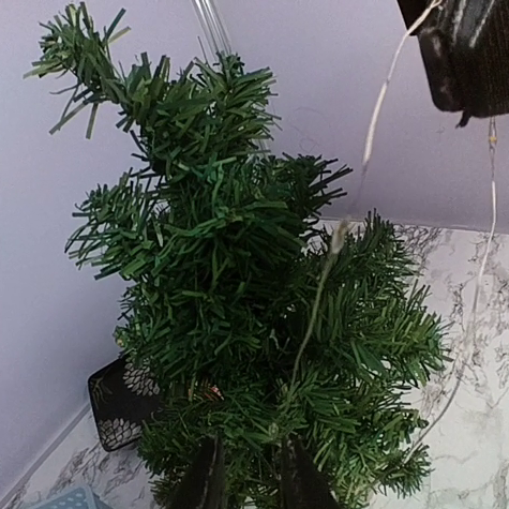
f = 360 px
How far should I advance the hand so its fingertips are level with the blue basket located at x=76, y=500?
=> 137 mm.
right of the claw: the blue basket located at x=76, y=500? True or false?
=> False.
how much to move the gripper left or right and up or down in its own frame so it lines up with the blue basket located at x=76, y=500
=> Left by 222 mm, down by 337 mm.
